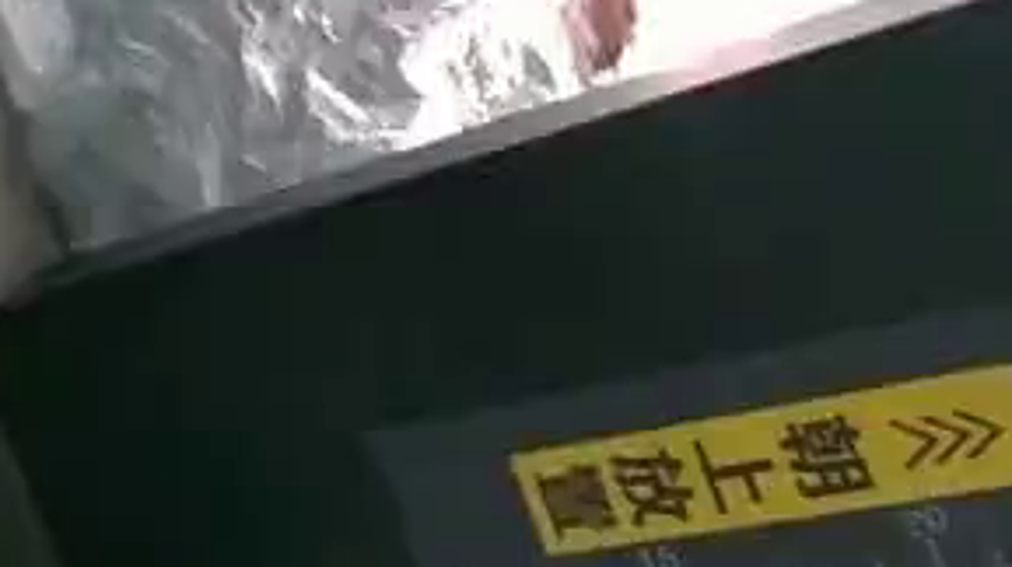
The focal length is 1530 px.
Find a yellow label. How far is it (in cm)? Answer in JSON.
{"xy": [919, 442], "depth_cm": 23.9}
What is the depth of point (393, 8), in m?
0.424
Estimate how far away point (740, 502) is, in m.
0.255
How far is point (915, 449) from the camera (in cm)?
24.0
